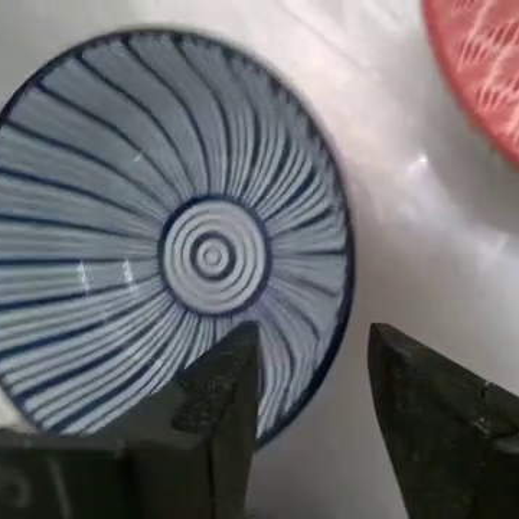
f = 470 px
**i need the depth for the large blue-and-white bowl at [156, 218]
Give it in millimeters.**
Around 180 millimeters

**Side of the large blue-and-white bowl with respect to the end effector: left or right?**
Left

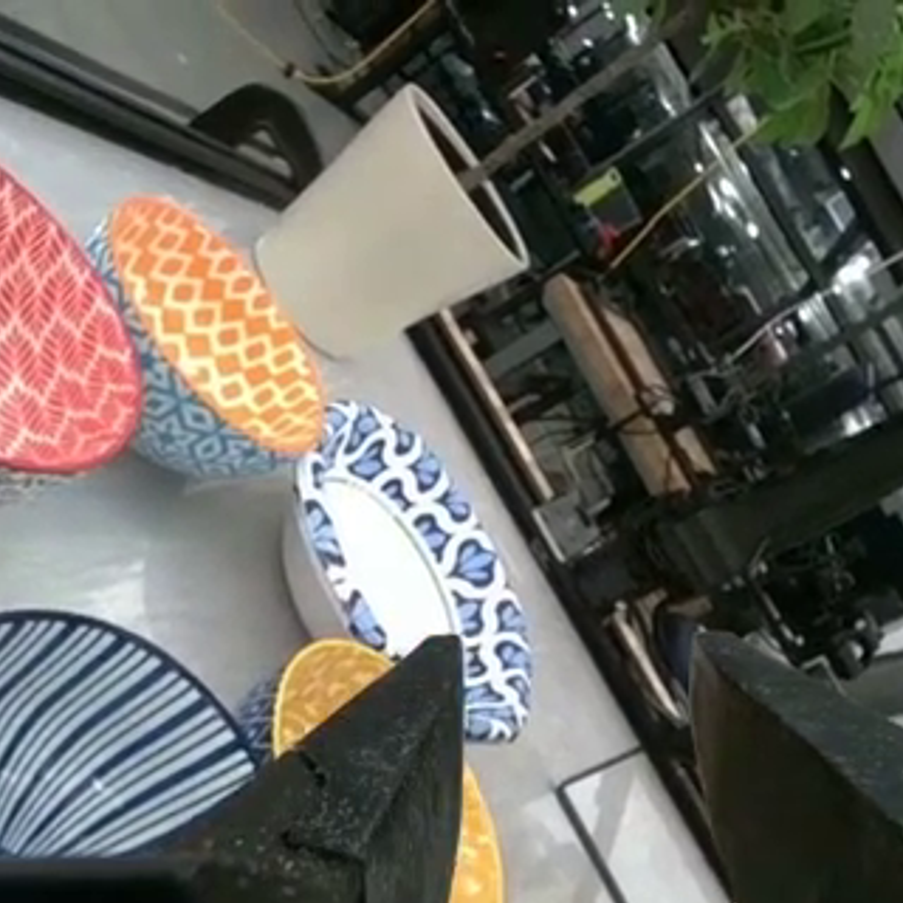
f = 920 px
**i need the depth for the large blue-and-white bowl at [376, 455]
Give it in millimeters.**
Around 495 millimeters

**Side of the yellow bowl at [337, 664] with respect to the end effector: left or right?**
Left

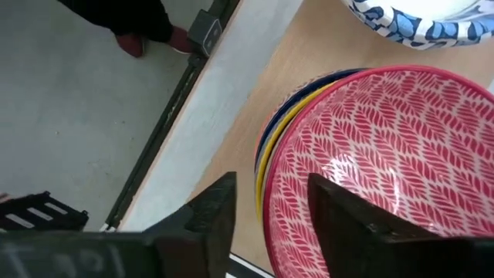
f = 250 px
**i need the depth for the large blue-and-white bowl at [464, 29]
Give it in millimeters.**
Around 180 millimeters

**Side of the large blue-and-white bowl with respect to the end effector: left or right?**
Right

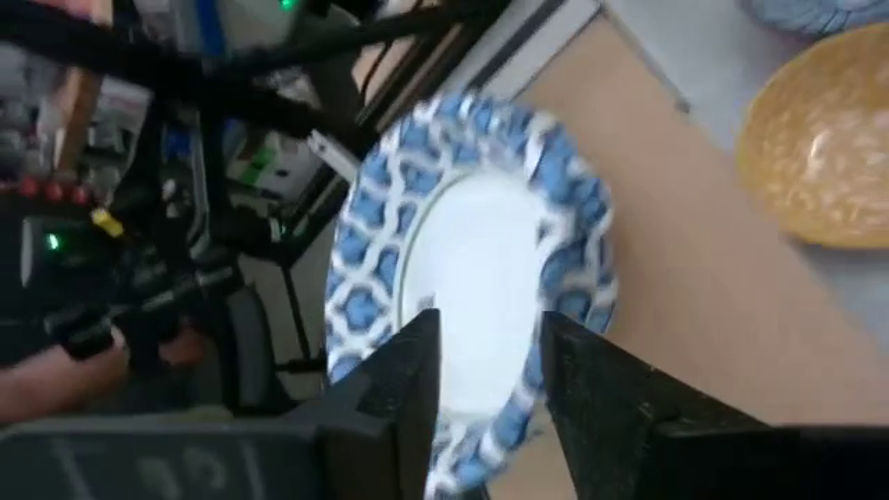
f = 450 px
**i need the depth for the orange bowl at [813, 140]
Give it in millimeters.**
Around 286 millimeters

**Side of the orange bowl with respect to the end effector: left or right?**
Right

